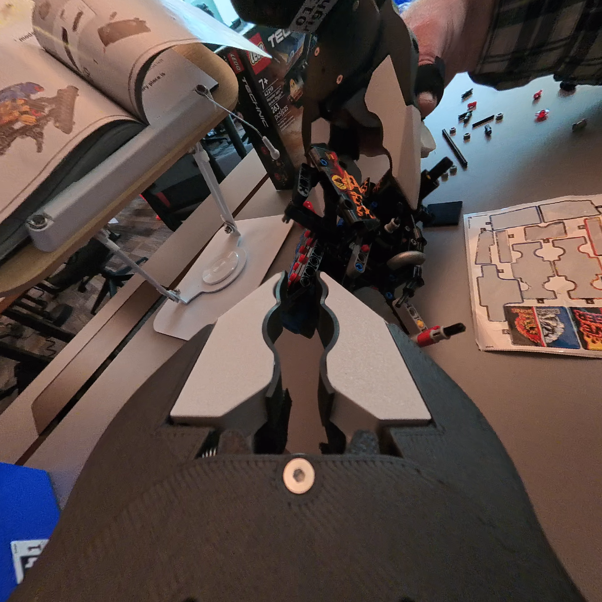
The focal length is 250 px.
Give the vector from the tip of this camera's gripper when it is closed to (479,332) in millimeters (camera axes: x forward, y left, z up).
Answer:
(29, -128, -38)

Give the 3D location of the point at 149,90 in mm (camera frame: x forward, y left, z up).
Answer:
(252, 152, 210)

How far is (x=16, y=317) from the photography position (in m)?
1.37

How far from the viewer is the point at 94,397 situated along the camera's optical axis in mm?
336

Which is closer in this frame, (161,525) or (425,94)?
(161,525)

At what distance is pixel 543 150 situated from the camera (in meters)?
0.25

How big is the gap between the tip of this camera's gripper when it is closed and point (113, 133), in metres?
0.20

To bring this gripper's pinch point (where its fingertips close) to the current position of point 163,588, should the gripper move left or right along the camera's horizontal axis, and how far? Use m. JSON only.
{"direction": "left", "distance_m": 0.020}

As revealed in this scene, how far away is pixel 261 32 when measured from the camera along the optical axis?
29.8cm

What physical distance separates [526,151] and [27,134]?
1.447ft

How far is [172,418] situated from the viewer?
2.50 inches

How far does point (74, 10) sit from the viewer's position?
0.20 metres

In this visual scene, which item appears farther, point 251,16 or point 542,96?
point 542,96

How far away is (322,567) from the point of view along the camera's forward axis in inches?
1.53

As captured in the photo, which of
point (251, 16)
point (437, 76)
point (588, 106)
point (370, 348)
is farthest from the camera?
point (588, 106)

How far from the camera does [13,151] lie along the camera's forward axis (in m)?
0.18

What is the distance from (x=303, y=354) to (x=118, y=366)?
285 millimetres

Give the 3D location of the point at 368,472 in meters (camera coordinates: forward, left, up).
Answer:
(0.050, -0.013, -0.034)

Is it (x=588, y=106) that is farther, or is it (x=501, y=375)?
(x=588, y=106)

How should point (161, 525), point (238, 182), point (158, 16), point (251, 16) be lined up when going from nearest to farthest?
1. point (161, 525)
2. point (251, 16)
3. point (158, 16)
4. point (238, 182)

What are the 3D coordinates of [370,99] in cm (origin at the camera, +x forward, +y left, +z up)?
(18.4, -5.1, 14.7)

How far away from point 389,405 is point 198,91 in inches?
12.52

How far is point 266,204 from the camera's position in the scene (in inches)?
17.57

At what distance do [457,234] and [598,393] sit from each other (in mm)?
152

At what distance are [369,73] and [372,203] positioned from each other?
9.8cm

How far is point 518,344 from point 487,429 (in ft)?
0.47

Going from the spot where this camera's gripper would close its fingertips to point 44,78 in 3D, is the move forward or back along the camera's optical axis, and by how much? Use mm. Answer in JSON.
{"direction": "forward", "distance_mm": 51}
